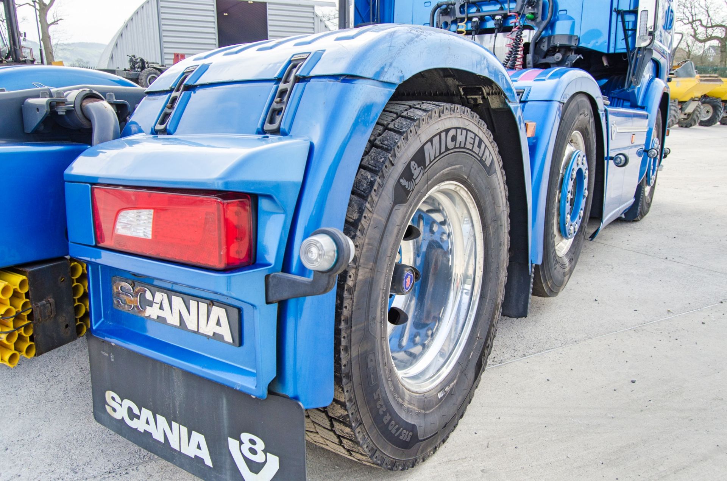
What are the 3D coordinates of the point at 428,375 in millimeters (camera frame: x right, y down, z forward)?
(232, 482, 1828)

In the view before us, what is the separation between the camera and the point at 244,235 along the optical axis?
1.12m

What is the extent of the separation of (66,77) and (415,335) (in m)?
1.88

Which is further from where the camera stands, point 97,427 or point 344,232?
point 97,427

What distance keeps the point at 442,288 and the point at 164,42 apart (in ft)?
57.7

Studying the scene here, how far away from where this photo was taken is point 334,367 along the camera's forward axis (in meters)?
1.30

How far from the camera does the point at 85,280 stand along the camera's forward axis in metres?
1.74

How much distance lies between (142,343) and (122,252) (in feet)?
0.84

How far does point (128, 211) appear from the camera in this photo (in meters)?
1.23

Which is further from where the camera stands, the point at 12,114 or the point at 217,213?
the point at 12,114

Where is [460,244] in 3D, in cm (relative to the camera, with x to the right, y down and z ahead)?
(37, 2, 196)

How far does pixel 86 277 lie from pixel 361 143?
3.62ft

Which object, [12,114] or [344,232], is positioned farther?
[12,114]

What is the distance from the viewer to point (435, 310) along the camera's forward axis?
2006 millimetres

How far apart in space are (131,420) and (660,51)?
4.92 m

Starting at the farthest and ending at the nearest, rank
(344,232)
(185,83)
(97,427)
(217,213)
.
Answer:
(97,427) → (185,83) → (344,232) → (217,213)

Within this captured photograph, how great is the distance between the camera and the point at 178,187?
1.12 metres

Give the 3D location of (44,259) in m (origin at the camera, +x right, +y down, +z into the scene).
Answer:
(-0.98, 0.06, 1.57)

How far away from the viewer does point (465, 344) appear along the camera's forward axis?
1933 mm

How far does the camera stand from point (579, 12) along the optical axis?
3643mm

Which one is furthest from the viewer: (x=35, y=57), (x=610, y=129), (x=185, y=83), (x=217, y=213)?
(x=35, y=57)

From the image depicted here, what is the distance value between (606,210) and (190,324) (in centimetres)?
342

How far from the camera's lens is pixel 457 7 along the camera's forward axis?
12.6ft
